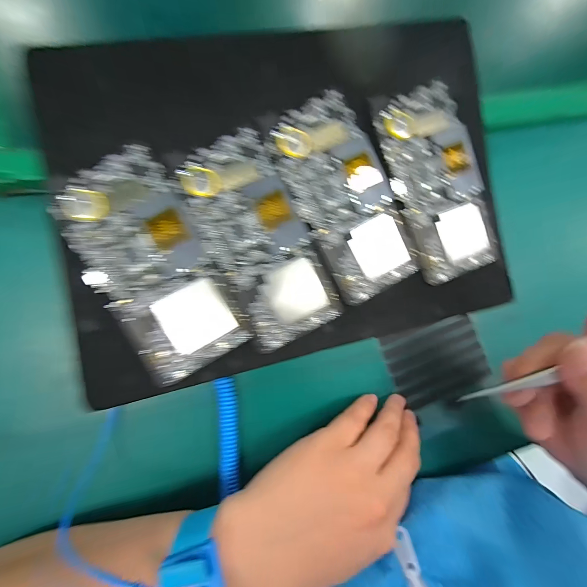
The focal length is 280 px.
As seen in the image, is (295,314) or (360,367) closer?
(295,314)

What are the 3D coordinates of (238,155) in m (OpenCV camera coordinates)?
(-0.040, -0.101, 0.204)

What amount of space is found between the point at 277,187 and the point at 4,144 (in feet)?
0.619

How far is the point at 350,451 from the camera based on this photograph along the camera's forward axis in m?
0.178

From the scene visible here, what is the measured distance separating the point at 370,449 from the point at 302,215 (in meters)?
0.171

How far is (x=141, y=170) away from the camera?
18.9 cm

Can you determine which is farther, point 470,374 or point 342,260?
point 470,374

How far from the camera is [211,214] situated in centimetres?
20.1

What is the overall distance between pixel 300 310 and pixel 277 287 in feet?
0.083

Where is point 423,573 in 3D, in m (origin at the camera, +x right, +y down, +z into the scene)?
(0.071, 0.153, 0.152)

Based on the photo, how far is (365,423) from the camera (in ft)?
0.647

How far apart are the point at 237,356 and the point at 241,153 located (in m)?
0.148

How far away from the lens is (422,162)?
22.9 cm

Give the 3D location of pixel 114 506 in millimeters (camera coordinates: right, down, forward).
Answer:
(-116, 137, 179)

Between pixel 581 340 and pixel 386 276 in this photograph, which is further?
pixel 386 276

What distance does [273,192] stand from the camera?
0.668 feet

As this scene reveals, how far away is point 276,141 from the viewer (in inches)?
8.06

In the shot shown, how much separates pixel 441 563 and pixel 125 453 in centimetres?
21.3

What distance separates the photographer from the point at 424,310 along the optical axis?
24.6 centimetres

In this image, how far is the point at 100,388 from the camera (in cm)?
18.5

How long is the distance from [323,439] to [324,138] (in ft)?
0.713
